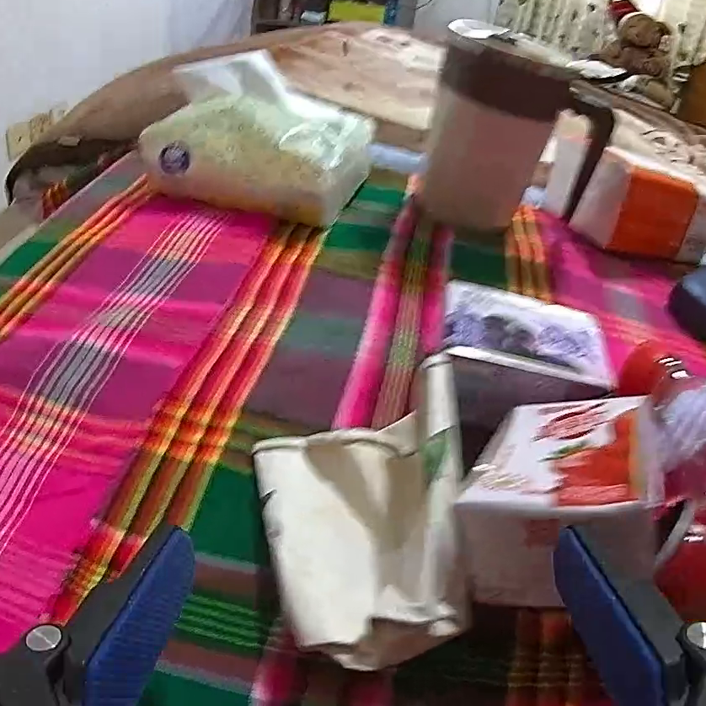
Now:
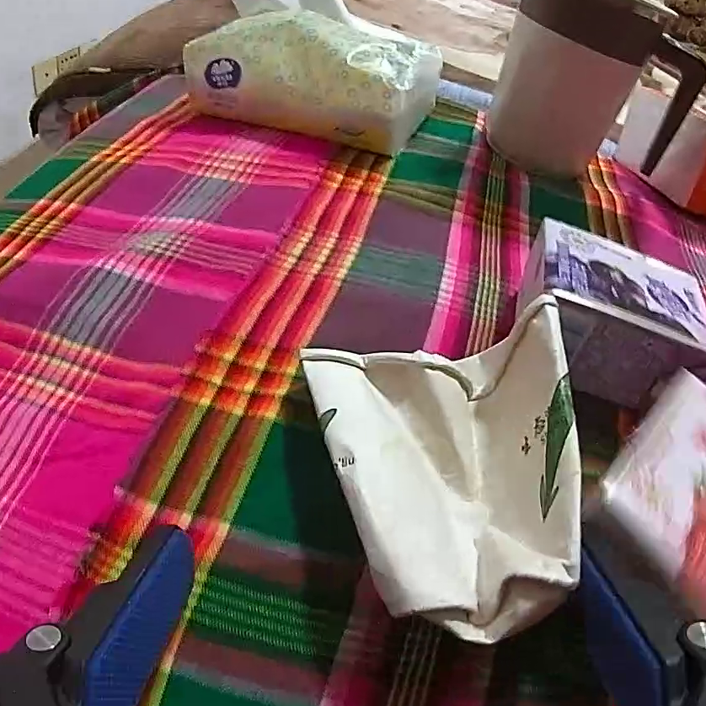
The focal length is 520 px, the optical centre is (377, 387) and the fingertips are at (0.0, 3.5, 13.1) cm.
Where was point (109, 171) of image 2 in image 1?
[80, 251]
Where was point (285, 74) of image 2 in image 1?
[228, 158]
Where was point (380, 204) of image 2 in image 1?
[312, 274]
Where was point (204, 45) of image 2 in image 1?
[158, 132]
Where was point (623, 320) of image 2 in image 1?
[515, 367]
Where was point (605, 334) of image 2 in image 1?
[501, 379]
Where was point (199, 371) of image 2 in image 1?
[156, 426]
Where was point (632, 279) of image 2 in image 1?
[525, 329]
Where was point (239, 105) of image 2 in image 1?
[190, 186]
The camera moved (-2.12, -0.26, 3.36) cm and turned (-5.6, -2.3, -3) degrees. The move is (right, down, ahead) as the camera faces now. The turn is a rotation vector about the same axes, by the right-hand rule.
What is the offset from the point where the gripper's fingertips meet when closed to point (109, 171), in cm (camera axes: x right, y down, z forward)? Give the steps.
Match in image 1: (80, 251)
Lens distortion: too large to triangulate
Estimated depth ≈ 21.7 cm
Right of the camera ≈ -13.3 cm
Down from the camera ≈ -10.8 cm
Offset = (right, down, depth) - fingertips = (-13.3, -10.8, 21.7) - (0.0, 3.5, 13.1) = (-13.3, -14.3, 8.6) cm
Would closing now pinch that exact spot? no
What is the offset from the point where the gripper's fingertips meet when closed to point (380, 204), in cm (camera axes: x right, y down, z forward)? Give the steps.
Match in image 1: (312, 274)
Lens distortion: small
Without the rotation = (312, 274) rotated by (5.6, 2.3, 3) degrees = (339, 217)
Parallax in x = 339 - 380 = -41 px
Pixels from centre = 339 - 377 = -38 px
Depth = (focal length * move right - pixels from centre * move ahead) / parallax = (520 * (-2.12) - (-38) * 3.36) / (-41) = (-1102.4 - (-127.68)) / (-41) = -974.72 / (-41) = 23.8 cm
Right of the camera ≈ 0.1 cm
Down from the camera ≈ -8.8 cm
Offset = (right, down, depth) - fingertips = (0.1, -8.8, 23.8) - (0.0, 3.5, 13.1) = (0.1, -12.3, 10.7) cm
Would closing now pinch that exact spot? no
